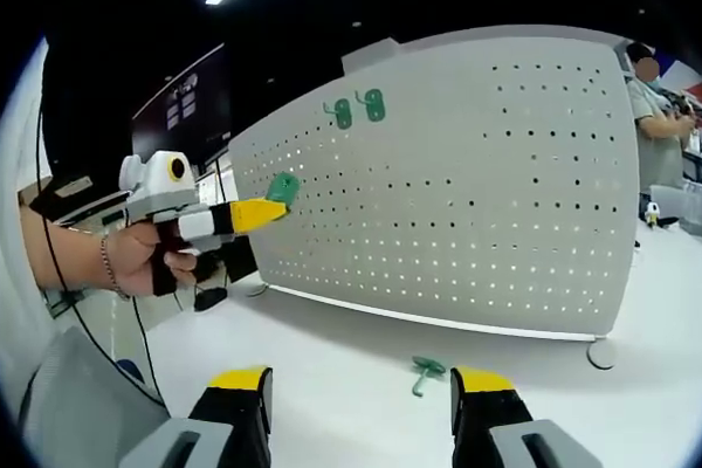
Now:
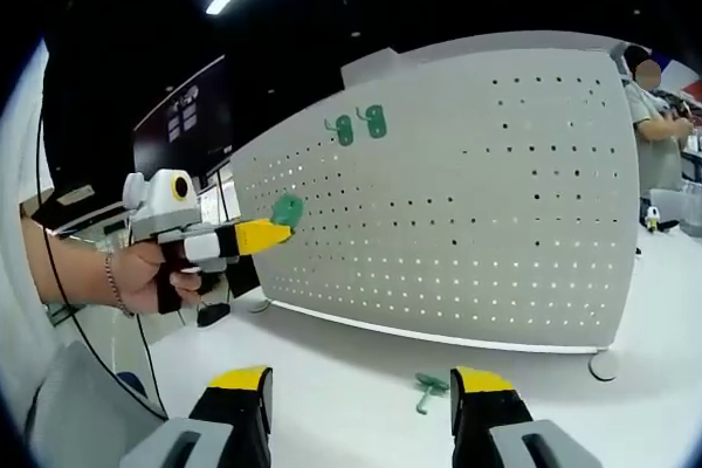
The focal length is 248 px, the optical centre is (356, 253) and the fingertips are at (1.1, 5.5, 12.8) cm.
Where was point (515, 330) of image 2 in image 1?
[512, 315]
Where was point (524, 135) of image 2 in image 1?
[523, 120]
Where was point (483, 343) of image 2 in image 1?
[481, 327]
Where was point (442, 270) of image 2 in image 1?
[440, 253]
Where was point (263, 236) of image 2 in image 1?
[258, 214]
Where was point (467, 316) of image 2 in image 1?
[464, 299]
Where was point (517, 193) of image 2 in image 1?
[516, 177]
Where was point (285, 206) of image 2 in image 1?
[280, 184]
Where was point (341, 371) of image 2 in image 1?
[336, 352]
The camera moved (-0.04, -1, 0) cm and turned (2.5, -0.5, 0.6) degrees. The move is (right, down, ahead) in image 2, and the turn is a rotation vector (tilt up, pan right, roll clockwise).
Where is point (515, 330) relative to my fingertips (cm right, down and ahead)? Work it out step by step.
Match in image 1: (512, 315)
Lens distortion: too large to triangulate
Estimated depth ≈ 26.9 cm
Right of the camera ≈ 21.1 cm
Down from the camera ≈ 10.2 cm
Offset = (right, down, depth) - fingertips = (21.1, 10.2, 26.9) - (1.1, 5.5, 12.8) = (20.0, 4.7, 14.1) cm
Would the fingertips close on that exact spot? no
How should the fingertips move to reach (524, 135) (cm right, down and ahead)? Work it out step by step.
Match in image 1: (523, 120)
Lens distortion: too large to triangulate
Estimated depth ≈ 19.4 cm
Right of the camera ≈ 17.7 cm
Down from the camera ≈ -12.5 cm
Offset = (right, down, depth) - fingertips = (17.7, -12.5, 19.4) - (1.1, 5.5, 12.8) = (16.6, -18.0, 6.6) cm
Would the fingertips close on that exact spot? no
